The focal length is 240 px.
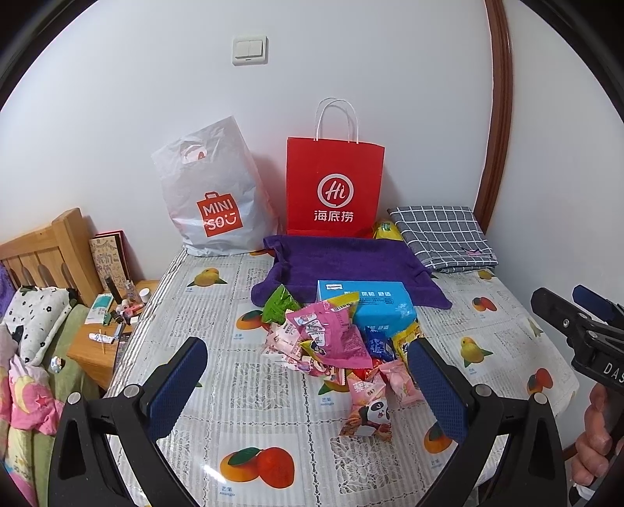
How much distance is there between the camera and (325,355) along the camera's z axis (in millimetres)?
299

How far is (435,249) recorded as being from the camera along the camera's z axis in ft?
1.881

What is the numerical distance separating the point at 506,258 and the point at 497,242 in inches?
2.80

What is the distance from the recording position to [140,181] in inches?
21.83

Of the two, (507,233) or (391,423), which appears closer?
(391,423)

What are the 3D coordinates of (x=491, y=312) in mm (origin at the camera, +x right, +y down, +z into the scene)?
(423, 94, 425)

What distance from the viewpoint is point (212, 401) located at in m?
0.263

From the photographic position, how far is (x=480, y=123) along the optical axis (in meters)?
0.527

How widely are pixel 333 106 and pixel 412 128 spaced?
23.9 centimetres

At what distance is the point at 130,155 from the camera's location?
0.501 m

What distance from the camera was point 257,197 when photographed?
1.656ft

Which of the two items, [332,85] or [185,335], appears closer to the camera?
[185,335]

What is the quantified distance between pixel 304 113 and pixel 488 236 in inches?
29.57

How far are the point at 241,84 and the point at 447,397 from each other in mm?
676

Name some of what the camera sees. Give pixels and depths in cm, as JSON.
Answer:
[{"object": "worktop", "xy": [218, 312], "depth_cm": 40.7}]

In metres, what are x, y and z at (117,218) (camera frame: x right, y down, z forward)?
(-0.634, -0.177, 0.601)

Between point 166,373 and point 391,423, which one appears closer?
point 166,373

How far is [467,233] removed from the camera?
0.643 meters
